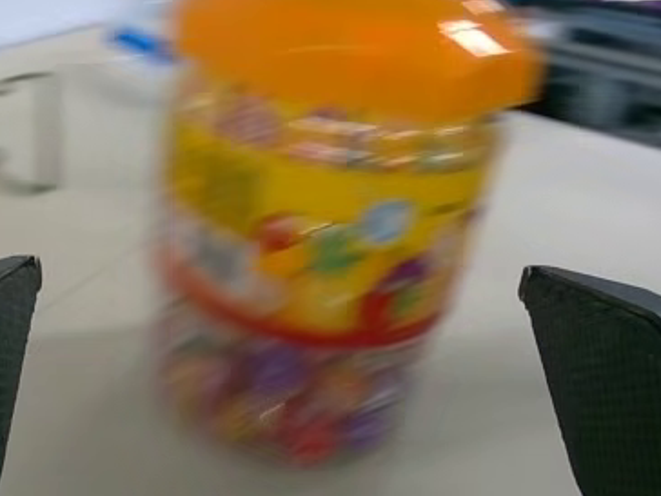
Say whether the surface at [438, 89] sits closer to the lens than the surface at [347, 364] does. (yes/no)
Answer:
yes
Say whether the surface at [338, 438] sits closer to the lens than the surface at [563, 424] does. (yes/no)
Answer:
no
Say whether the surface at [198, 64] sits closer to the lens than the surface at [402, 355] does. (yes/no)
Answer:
yes
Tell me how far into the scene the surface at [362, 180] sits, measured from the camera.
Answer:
25.2 cm
